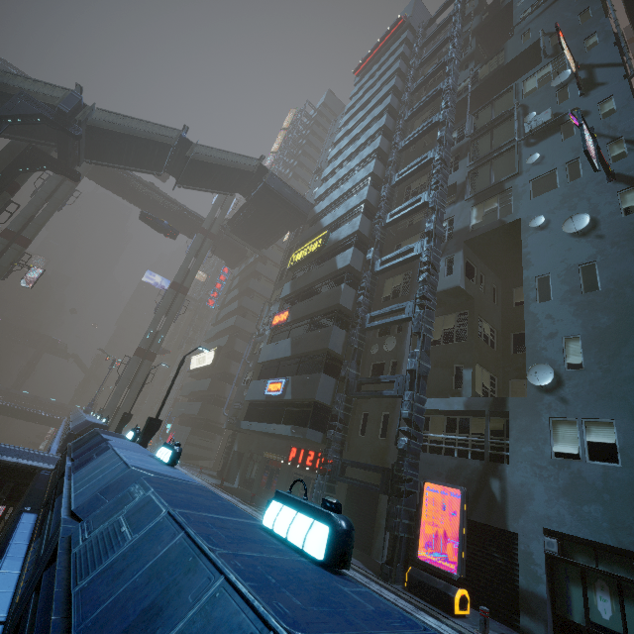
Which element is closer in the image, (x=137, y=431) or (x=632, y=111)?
(x=137, y=431)

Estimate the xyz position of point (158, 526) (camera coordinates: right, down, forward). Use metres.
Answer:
(-1.56, 2.07, 3.14)

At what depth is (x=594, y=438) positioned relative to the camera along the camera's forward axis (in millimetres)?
9852

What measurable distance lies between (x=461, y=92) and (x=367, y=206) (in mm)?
12828

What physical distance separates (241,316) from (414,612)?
40.4 meters

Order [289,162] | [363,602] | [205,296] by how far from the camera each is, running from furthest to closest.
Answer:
[205,296], [289,162], [363,602]

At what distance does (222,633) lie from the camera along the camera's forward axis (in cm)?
172

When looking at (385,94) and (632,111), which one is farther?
(385,94)

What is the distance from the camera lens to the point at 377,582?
10.5 metres

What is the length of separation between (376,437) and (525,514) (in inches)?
281

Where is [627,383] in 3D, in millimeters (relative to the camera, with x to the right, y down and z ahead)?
(9598, 2067, 9797)

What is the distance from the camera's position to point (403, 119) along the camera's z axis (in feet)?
90.2

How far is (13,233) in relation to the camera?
31328mm

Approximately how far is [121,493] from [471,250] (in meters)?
19.2

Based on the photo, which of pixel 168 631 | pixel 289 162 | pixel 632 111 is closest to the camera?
pixel 168 631

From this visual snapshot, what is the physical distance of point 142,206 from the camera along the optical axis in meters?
44.4

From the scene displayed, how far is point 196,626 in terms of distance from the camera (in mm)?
1842

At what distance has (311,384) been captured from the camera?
1783cm

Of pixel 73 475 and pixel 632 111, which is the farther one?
pixel 632 111

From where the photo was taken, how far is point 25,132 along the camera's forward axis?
23.3 meters

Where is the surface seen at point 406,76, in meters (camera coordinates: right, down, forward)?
(8.59, -23.03, 30.39)

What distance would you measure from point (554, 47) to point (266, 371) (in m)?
27.9

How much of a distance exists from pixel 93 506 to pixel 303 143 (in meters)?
65.9
